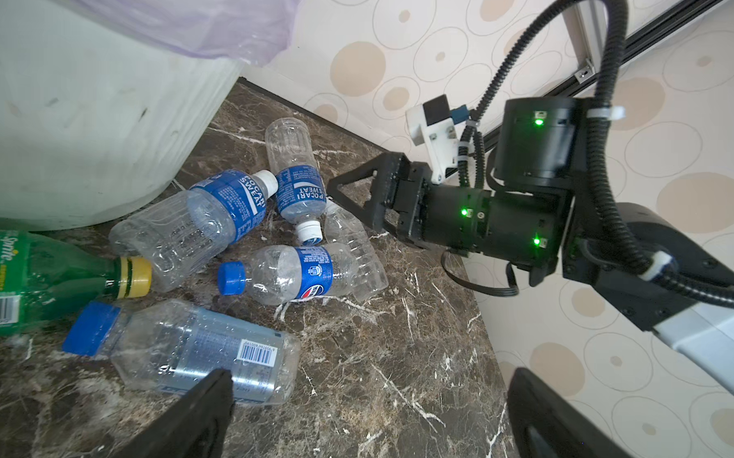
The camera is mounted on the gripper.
1. Depth reading at the green Sprite bottle at (x=42, y=276)?
17.0 centimeters
2. Depth reading at the Pepsi bottle at (x=293, y=276)?
29.2 centimeters
3. Depth reading at the spot at pixel (x=674, y=159)?
51.7 centimeters
4. Depth reading at the spot at pixel (x=675, y=130)?
52.1 centimeters
5. Depth reading at the spot at pixel (x=527, y=11)?
47.1 centimeters
